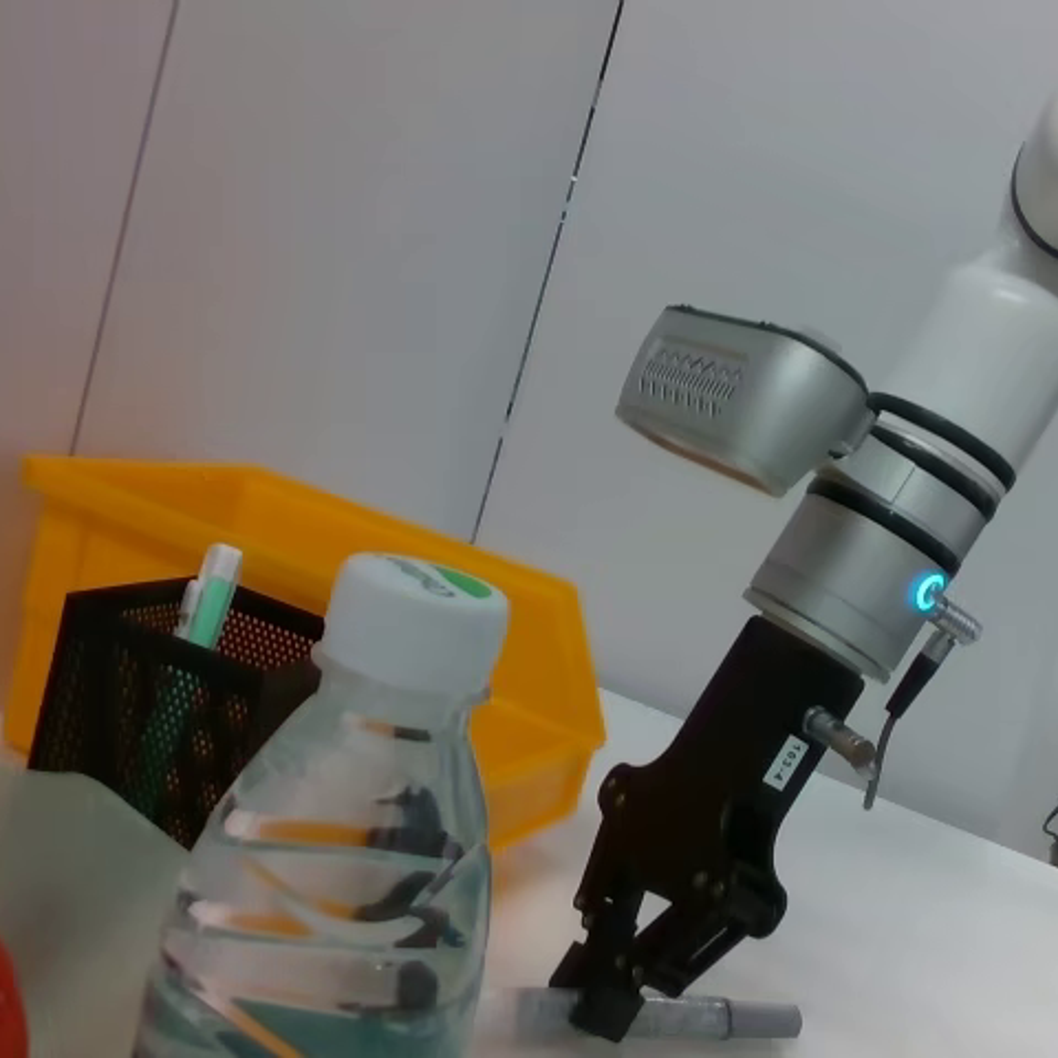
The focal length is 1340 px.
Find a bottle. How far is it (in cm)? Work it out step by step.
Location: (327, 924)
Endpoints: (225, 796), (487, 853)
Size in pixels = √((487 - 225)² + (853 - 796)²) = 268 px
Real size ≈ 4.8 cm
Distance from the camera = focal length · real size / size in pixels = 1340 · 4.8 / 268 = 24.0 cm
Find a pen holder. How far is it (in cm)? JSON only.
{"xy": [155, 715], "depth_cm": 40.0}
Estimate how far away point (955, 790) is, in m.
0.861
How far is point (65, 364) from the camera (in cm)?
55.5
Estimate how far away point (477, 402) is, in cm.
88.9
